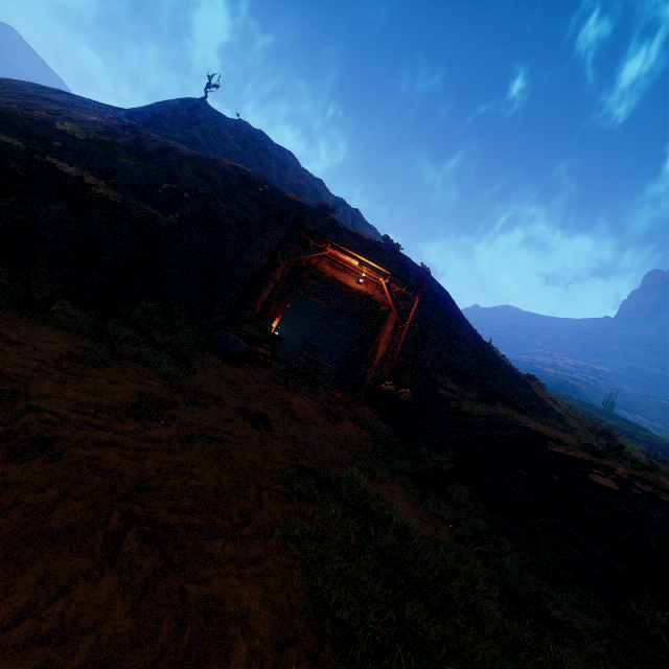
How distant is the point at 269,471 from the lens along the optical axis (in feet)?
12.3

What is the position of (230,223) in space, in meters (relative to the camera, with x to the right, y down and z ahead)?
(-4.13, -4.42, 13.28)

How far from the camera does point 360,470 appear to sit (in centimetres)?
557

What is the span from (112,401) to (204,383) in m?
2.65

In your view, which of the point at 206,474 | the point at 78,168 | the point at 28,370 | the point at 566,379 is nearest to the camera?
the point at 206,474

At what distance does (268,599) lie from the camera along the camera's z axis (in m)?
1.98

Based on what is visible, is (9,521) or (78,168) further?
(78,168)

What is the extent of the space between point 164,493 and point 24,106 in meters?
23.3

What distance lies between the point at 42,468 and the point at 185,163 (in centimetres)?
1707

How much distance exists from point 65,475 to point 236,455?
5.80ft

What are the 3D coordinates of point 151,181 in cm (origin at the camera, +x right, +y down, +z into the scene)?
(-698, -582, 1272)

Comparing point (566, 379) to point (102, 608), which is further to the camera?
point (566, 379)

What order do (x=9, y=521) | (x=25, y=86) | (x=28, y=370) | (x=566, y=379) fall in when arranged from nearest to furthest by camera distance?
1. (x=9, y=521)
2. (x=28, y=370)
3. (x=25, y=86)
4. (x=566, y=379)

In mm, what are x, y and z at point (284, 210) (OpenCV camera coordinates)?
(-2214, -5523, 14914)

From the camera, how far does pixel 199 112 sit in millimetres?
36750

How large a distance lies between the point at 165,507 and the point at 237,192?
1522 centimetres

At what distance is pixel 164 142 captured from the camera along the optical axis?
17.5 meters

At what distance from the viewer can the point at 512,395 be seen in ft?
42.8

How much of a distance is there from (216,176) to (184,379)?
13450 mm

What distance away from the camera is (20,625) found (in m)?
1.26

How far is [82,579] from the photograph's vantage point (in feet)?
5.06

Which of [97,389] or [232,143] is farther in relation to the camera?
[232,143]

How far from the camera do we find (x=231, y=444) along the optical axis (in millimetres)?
3953
